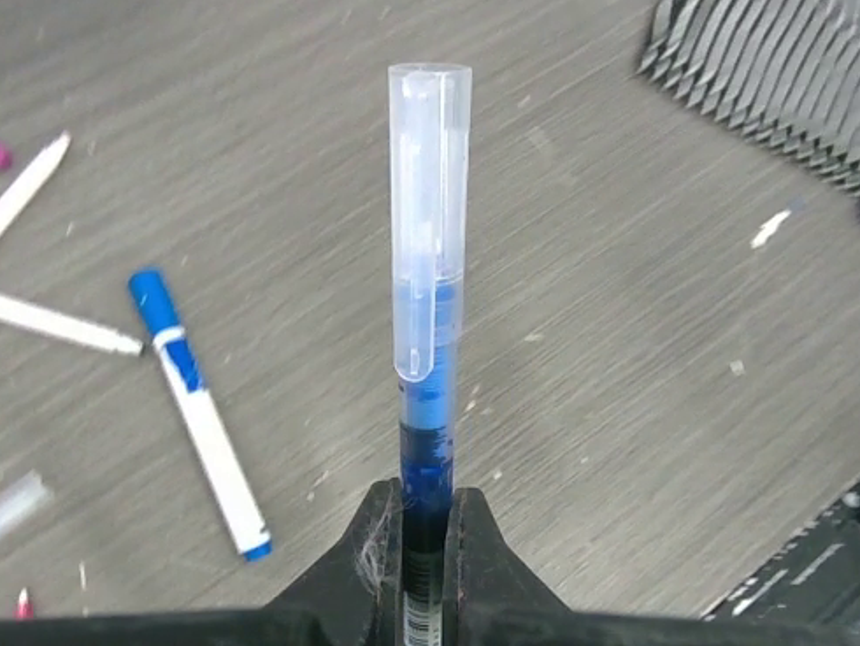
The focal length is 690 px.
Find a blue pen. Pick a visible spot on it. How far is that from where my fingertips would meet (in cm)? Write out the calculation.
Where the fingertips would meet: pixel (417, 496), depth ~ 14.9 cm
Blue pen: pixel (234, 494), depth ~ 31.4 cm
Ahead = object depth - fingertip depth = 31.4 - 14.9 = 16.5 cm
Right of the fingertips ~ -8.6 cm
Down from the fingertips ~ 1.8 cm
Distance = sqrt(ahead**2 + right**2 + down**2) = sqrt(16.5**2 + (-8.6)**2 + 1.8**2) = 18.7 cm
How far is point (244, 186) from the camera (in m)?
0.347
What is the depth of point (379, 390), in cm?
34.8
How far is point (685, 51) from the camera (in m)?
0.409
